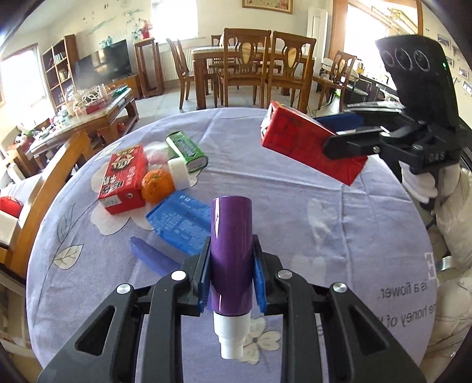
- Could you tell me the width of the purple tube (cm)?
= 2
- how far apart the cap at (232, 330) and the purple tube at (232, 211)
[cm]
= 7
